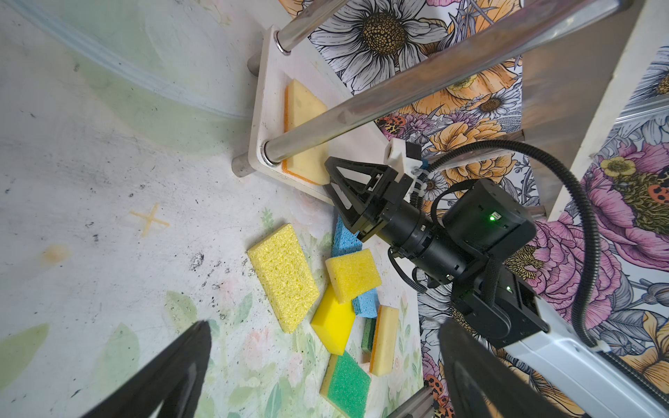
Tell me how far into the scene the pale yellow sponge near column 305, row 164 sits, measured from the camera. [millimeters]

284 millimeters

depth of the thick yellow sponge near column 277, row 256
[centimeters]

31.8 centimeters

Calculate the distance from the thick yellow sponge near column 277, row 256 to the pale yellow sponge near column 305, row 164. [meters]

0.123 meters

